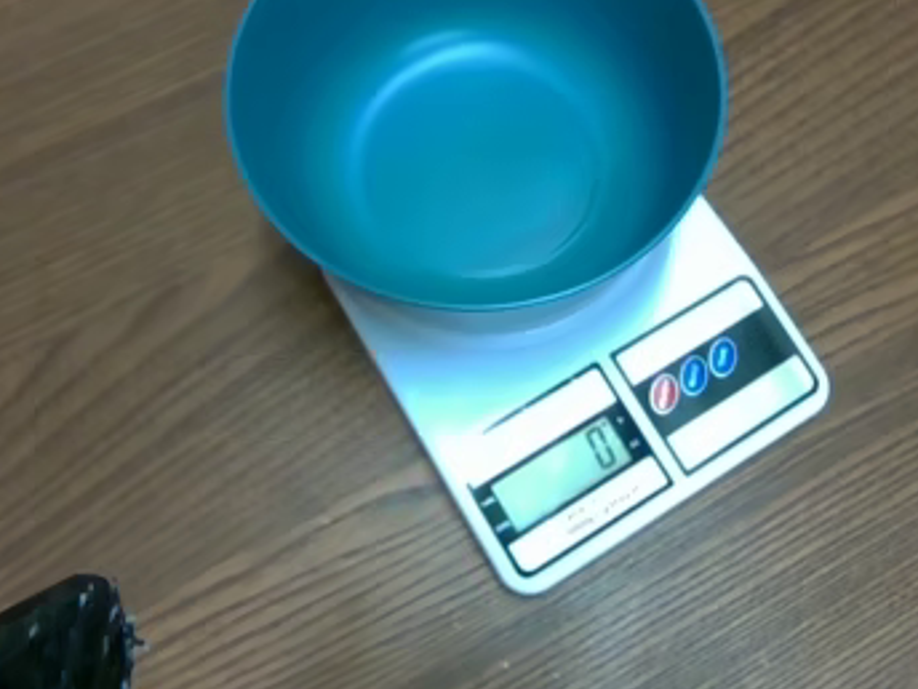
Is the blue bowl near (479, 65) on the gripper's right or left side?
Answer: left
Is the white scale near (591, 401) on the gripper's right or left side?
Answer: right
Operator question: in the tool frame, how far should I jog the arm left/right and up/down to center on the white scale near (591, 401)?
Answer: right 1.6 cm / down 10.5 cm
